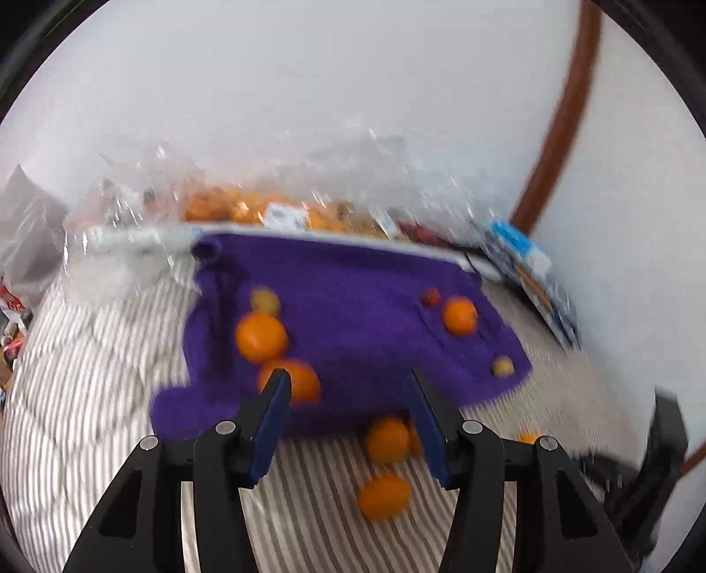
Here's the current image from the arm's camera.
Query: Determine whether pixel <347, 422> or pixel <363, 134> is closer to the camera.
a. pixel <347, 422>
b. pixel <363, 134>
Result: a. pixel <347, 422>
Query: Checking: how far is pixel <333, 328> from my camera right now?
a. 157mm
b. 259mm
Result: b. 259mm
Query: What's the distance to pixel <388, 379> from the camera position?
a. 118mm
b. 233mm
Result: b. 233mm
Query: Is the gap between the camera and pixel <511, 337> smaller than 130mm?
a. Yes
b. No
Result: b. No
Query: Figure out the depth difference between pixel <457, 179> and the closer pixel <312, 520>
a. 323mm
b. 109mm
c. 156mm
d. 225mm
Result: a. 323mm
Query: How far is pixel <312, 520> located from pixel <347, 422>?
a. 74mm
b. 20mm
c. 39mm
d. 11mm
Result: a. 74mm
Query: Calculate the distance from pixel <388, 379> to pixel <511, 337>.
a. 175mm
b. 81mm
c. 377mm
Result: a. 175mm
